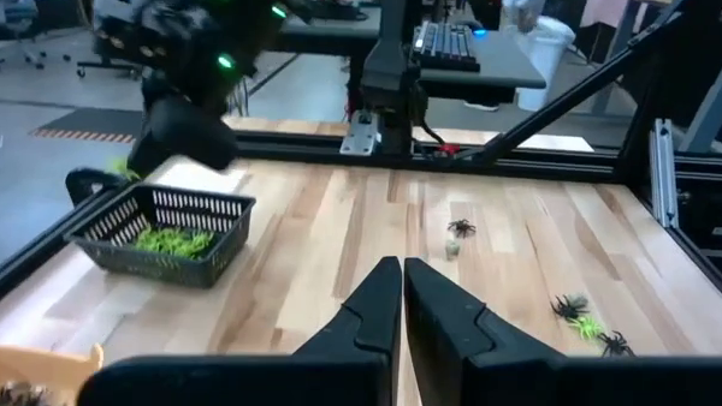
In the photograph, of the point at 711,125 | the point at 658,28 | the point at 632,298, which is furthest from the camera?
the point at 711,125

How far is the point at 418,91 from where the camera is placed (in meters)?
0.56

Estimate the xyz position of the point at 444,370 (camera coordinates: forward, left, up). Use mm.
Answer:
(69, -15, -30)

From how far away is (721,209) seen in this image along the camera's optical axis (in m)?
0.57

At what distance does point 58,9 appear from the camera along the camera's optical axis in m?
4.54

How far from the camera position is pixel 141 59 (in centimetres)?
27.6

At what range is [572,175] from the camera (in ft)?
1.93

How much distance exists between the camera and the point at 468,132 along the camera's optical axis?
728 mm

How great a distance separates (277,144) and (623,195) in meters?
0.54

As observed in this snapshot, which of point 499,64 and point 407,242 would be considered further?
point 499,64

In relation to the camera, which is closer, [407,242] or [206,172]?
[407,242]

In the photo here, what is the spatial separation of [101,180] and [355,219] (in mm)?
343

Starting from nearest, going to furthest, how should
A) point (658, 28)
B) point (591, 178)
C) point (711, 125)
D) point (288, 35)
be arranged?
point (658, 28), point (591, 178), point (288, 35), point (711, 125)

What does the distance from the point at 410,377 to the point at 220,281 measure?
0.21 meters

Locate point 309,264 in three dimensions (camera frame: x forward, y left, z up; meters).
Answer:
(0.428, 0.056, -0.068)

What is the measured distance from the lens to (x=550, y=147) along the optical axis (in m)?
0.68

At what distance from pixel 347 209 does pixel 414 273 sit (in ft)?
1.40

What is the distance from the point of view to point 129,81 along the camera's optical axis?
11.947 feet

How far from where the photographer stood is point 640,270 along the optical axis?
424 mm

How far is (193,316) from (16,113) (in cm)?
368.8

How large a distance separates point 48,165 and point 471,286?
2764 mm

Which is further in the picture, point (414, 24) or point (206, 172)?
point (206, 172)

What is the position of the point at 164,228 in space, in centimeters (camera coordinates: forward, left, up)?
(46.6, 23.4, -3.1)
